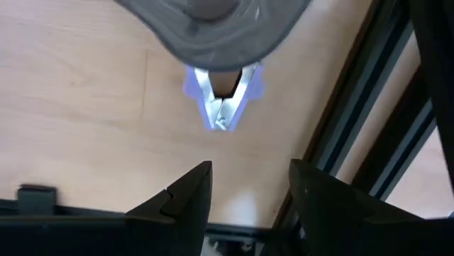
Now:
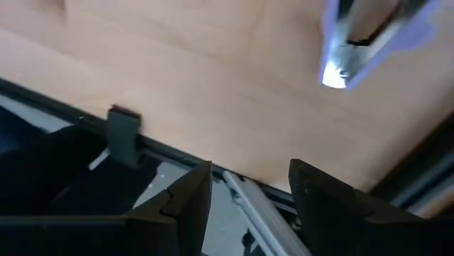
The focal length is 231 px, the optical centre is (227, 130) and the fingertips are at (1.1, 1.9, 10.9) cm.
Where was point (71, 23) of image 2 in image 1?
out of view
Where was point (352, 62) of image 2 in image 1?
[225, 110]
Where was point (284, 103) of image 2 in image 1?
[186, 150]
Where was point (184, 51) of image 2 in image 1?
[84, 122]
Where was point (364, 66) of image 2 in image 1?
[235, 112]
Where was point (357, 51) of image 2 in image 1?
[225, 102]
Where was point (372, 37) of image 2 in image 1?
[231, 91]
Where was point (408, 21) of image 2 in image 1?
[252, 77]
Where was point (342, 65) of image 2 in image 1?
[219, 114]
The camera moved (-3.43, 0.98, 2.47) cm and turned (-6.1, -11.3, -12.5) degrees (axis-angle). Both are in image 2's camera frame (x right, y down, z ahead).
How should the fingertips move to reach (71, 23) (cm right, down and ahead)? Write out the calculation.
Match in image 1: out of view, so can't triangulate
Depth by eye ~ 15.5 cm
Right of the camera = (x - centre x) * depth / focal length = (71 - 227) * 15.5 / 231 = -10.5 cm
Down from the camera = (y - centre y) * depth / focal length = (23 - 130) * 15.5 / 231 = -7.2 cm
Offset = (right, down, depth) - fingertips = (-10.5, -7.2, 15.5) - (1.1, 1.9, 10.9) = (-11.6, -9.1, 4.6) cm
Would closing now pinch that exact spot? no
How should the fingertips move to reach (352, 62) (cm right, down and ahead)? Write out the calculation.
Match in image 1: (225, 110)
Lens distortion: small
With the camera's turn undone = (225, 110) rotated by (6.1, 11.3, 12.5) degrees = (278, 89)
Disparity in x = 278 - 352 = -74 px
Pixels from centre = 278 - 227 = 51 px
Depth = (focal length * move right - pixels from centre * move ahead) / disparity = (231 * (-3.43) - 51 * 2.47) / (-74) = (-792.33 - 125.97) / (-74) = -918.3 / (-74) = 12.4 cm
Right of the camera = (x - centre x) * depth / focal length = (352 - 227) * 12.4 / 231 = 6.7 cm
Down from the camera = (y - centre y) * depth / focal length = (62 - 130) * 12.4 / 231 = -3.7 cm
Offset = (right, down, depth) - fingertips = (6.7, -3.7, 12.4) - (1.1, 1.9, 10.9) = (5.6, -5.6, 1.5) cm
Would closing now pinch that exact spot? no
